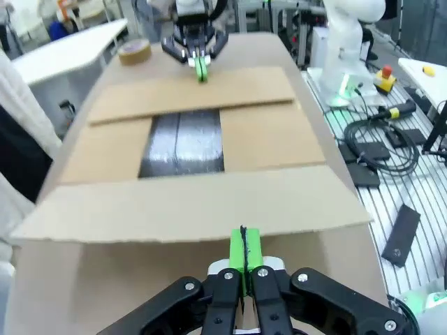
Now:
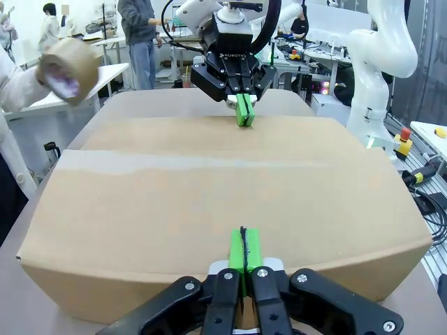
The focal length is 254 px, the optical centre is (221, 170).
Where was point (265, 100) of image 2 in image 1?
[243, 46]
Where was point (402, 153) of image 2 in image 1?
[383, 88]
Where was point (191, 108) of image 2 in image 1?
hidden
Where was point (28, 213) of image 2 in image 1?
[61, 165]
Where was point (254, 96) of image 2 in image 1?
[209, 60]
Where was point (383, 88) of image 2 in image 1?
[356, 31]
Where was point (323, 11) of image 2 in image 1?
out of view
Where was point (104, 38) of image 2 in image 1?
out of view
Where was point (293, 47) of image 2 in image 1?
out of view
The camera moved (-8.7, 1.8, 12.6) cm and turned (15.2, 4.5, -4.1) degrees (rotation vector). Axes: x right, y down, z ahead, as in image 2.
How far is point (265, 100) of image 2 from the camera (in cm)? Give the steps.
Match in image 1: (243, 46)
Lens distortion: too large to triangulate
Depth by eye ≈ 70.2 cm
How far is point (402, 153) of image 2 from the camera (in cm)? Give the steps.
Match in image 1: (383, 88)
Lens distortion: too large to triangulate
Depth by eye ≈ 72.7 cm
